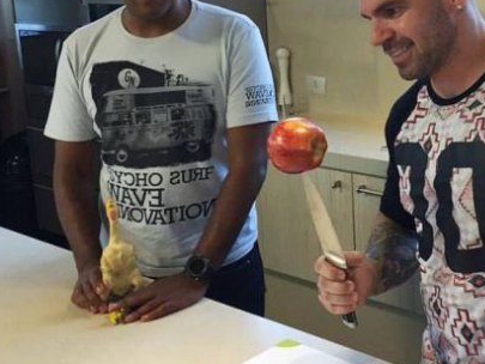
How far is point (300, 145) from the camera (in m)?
1.092
